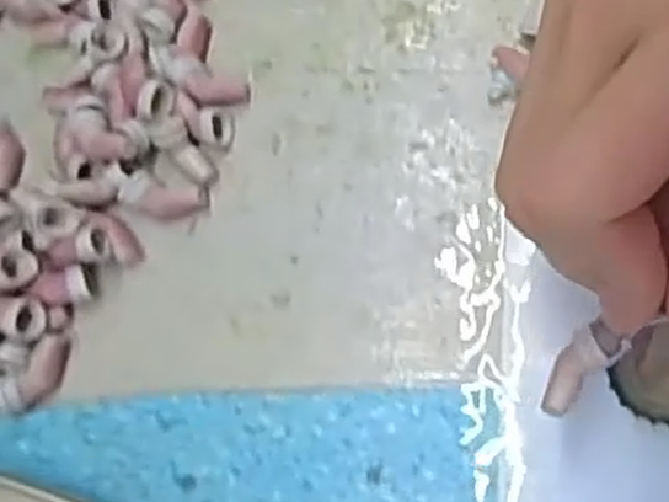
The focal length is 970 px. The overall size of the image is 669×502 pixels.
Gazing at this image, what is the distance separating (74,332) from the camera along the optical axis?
0.854 ft

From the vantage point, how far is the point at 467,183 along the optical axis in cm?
25.0

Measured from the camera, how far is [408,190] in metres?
0.253

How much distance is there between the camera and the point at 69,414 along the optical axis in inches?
10.02

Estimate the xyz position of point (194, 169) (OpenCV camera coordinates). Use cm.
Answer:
(-3.4, -2.2, 26.0)

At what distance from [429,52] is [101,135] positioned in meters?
0.087

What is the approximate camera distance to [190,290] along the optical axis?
257 millimetres

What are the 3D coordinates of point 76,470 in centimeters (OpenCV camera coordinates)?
(-5.9, 5.1, 25.0)

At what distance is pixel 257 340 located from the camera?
251 mm

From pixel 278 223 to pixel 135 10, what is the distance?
2.78 inches

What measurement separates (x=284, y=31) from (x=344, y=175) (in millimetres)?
46

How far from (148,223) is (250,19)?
0.062m

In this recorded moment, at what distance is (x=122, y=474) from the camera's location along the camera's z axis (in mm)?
248

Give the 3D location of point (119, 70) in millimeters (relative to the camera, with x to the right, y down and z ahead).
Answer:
(-55, -48, 267)

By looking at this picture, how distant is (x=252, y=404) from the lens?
246 millimetres

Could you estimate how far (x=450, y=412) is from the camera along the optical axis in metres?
0.236
